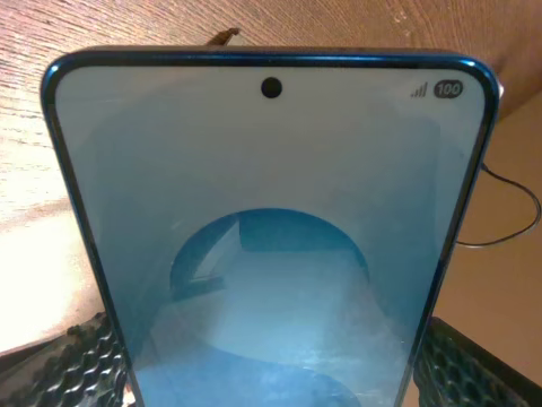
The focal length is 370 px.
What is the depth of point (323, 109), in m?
0.06
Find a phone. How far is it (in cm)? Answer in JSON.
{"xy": [271, 165], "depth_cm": 6.7}
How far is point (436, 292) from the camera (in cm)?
8.2
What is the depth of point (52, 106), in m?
0.06
